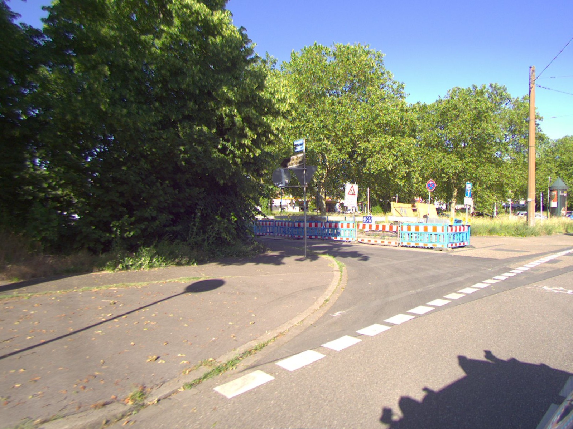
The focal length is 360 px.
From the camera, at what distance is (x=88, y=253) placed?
9.95 m

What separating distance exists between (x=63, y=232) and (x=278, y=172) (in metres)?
5.82

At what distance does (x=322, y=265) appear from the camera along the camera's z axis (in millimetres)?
9745

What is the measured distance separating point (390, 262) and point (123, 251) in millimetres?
7264

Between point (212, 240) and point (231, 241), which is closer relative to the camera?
point (212, 240)

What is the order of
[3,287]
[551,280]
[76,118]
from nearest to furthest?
[3,287] < [551,280] < [76,118]

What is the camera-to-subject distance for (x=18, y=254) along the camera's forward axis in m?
7.62

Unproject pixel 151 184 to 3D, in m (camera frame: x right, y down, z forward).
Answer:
(-3.57, -0.77, 9.59)

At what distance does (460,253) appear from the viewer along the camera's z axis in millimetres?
12788

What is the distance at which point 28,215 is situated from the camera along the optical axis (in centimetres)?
824

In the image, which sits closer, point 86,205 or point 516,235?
point 86,205

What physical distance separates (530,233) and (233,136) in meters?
20.0

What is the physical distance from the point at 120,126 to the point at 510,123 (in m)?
44.1

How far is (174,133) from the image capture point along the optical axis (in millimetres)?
10690

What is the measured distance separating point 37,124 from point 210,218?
5389 millimetres

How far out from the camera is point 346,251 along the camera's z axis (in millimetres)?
13710

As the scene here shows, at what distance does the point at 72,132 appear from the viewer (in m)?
9.02

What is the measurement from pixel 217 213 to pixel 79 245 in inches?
159

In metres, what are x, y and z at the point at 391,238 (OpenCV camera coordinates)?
(5.89, 1.32, 19.62)

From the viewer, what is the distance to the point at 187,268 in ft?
26.4

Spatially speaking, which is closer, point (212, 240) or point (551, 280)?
point (551, 280)

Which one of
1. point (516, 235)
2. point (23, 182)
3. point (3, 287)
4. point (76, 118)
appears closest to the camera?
point (3, 287)

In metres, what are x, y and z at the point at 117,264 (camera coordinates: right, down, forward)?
(-3.65, 1.04, 7.87)
